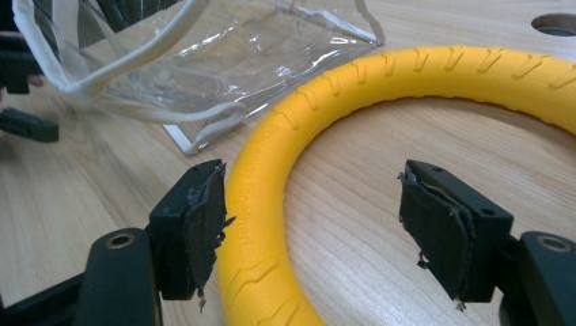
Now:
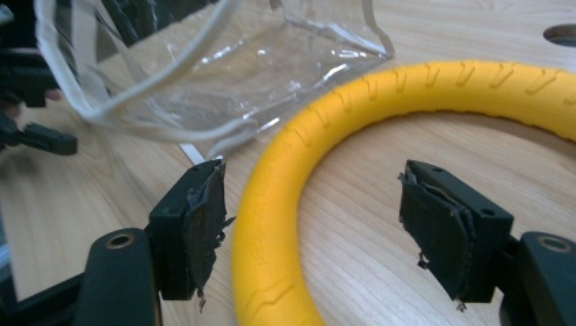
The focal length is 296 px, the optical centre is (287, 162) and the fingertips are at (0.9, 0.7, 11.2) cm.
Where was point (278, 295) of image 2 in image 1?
[262, 274]
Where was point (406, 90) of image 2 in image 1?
[395, 74]
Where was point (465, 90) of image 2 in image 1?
[453, 75]
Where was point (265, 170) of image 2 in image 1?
[252, 152]
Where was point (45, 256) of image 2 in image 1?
[27, 241]
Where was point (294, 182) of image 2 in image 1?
[281, 165]
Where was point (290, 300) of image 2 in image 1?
[273, 278]
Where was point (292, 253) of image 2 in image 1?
[278, 235]
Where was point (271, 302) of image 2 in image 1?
[254, 280]
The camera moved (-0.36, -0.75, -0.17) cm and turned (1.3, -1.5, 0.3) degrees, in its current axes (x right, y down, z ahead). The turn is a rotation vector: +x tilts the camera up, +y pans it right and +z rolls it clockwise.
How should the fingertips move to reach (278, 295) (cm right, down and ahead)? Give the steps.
In image 1: (262, 274)
Lens distortion: small, but the shift is too small to rely on once the turn is undone
Depth: about 14.3 cm
Right of the camera = (x - centre x) * depth / focal length = (278 - 287) * 14.3 / 296 = -0.4 cm
Down from the camera = (y - centre y) * depth / focal length = (295 - 162) * 14.3 / 296 = 6.4 cm
From the fingertips = (right, down, depth) - fingertips = (-0.4, 6.4, 14.3) - (0.9, 0.7, 11.2) = (-1.3, 5.7, 3.1) cm
Between the fingers? no
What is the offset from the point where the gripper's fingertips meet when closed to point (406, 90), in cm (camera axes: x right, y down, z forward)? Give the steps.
In image 1: (395, 74)
Lens distortion: small
Corrected for the turn = (395, 74) rotated by (-1.3, 1.5, -0.3) degrees = (403, 80)
Disparity in y = 80 - 90 = -10 px
Pixels from centre = 80 - 162 = -82 px
Depth = (focal length * move down - pixels from centre * move ahead) / disparity = (296 * (-0.75) - (-82) * (-0.17)) / (-10) = (-222 - 13.94) / (-10) = -235.94 / (-10) = 23.6 cm
Right of the camera = (x - centre x) * depth / focal length = (406 - 287) * 23.6 / 296 = 9.5 cm
Down from the camera = (y - centre y) * depth / focal length = (90 - 162) * 23.6 / 296 = -5.7 cm
From the fingertips = (right, down, depth) - fingertips = (9.5, -5.7, 23.6) - (0.9, 0.7, 11.2) = (8.6, -6.4, 12.4) cm
Between the fingers? no
